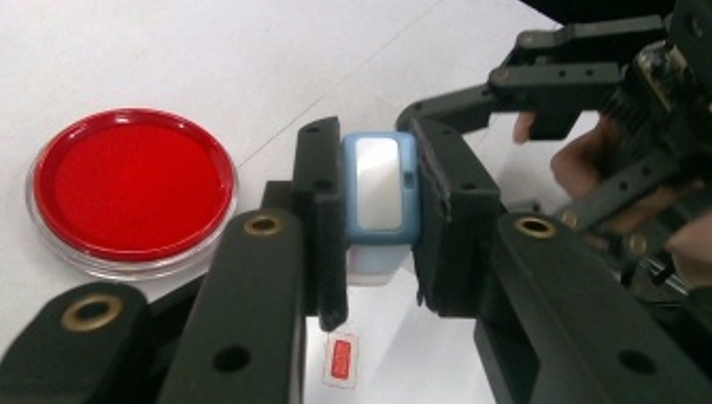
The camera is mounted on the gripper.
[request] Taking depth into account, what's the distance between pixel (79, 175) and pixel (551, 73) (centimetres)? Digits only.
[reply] 19.3
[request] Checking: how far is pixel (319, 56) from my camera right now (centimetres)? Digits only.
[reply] 29.4
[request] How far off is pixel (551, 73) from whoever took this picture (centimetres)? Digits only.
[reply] 18.8
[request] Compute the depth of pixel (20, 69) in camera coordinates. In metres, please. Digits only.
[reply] 0.213
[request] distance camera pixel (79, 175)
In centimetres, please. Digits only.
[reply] 17.9
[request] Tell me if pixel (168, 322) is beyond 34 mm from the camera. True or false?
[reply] True.
